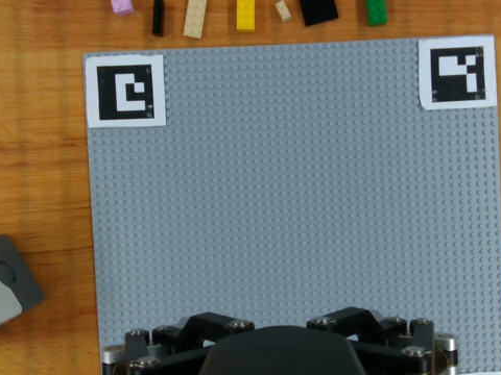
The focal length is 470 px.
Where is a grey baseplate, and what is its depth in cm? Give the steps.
Pixel: (296, 206)
Edge pixels: (93, 220), (500, 202)
Size in pixels = sqrt((500 - 93)^2 + (220 - 202)^2) = 407 px
True size: about 38.1 cm
Depth = focal length * true size / size in pixels = 470 * 38.1 / 407 = 44.0 cm
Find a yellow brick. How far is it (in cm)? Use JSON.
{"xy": [243, 25], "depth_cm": 43.2}
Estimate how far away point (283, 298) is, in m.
0.443
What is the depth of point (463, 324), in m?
0.447
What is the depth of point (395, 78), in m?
0.442
